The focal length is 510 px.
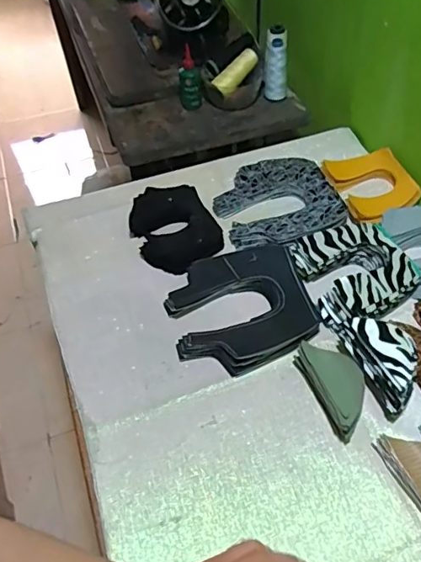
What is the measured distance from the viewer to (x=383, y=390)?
58.5cm

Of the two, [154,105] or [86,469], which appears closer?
[86,469]

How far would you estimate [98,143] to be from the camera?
2378mm

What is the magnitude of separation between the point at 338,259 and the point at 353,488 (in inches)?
12.51

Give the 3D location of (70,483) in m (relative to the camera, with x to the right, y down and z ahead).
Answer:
(-0.360, 0.522, 1.310)

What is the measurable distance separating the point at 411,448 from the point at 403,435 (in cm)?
2.9

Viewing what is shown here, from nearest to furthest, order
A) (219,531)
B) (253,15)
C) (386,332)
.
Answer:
(219,531)
(386,332)
(253,15)

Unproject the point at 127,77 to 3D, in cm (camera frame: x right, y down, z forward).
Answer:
(-17.9, -44.0, 115.2)

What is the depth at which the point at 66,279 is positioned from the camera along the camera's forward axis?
0.779 metres

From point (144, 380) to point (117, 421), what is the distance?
2.46 inches

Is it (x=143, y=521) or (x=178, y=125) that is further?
(x=178, y=125)

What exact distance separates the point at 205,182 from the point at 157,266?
190 millimetres

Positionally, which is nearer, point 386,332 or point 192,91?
point 386,332

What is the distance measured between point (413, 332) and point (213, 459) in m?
0.305

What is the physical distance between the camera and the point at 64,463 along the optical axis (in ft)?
4.409

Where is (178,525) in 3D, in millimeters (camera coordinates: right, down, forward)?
(-34, 263, 539)

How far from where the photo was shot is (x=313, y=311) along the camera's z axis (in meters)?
0.685

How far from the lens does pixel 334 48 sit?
3.247ft

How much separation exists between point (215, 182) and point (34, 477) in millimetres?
917

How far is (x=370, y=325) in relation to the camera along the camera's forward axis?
2.002 feet

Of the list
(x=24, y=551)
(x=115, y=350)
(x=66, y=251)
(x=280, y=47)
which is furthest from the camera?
(x=280, y=47)

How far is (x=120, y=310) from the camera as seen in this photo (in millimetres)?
733

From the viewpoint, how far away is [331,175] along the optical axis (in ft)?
2.836
